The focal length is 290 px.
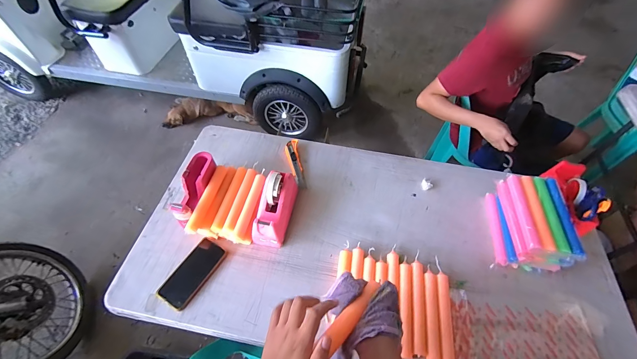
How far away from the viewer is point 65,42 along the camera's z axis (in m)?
1.917

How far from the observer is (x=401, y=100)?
6.885 ft

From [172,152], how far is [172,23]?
2.440 ft

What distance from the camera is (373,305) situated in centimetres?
45.7

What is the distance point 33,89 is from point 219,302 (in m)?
2.291

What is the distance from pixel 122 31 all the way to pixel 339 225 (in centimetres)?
168.4

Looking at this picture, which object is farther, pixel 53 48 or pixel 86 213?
pixel 53 48

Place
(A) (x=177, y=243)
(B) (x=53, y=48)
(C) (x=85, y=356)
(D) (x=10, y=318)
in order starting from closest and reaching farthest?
(A) (x=177, y=243), (D) (x=10, y=318), (C) (x=85, y=356), (B) (x=53, y=48)

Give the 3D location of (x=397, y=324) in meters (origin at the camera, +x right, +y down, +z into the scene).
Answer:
(0.118, 0.216, 0.440)

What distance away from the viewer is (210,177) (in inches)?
30.73

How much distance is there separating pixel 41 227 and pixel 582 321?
217.8cm

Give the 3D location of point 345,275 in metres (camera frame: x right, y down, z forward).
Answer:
(0.045, 0.160, 0.493)

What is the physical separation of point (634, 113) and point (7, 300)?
7.606 feet

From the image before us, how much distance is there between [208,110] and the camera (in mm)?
1995

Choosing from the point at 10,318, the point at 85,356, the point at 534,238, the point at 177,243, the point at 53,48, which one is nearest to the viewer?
the point at 534,238

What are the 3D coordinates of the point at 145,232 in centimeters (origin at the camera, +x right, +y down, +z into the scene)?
(-45.1, 13.8, 77.5)

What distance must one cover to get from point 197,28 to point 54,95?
4.490 feet

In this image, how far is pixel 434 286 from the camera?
0.677 metres

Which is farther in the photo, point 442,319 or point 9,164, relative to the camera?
point 9,164

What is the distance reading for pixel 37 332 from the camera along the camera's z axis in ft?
3.891

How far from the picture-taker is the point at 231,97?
182.5cm

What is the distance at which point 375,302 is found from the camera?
46.1 centimetres

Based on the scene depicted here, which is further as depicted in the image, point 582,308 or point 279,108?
point 279,108
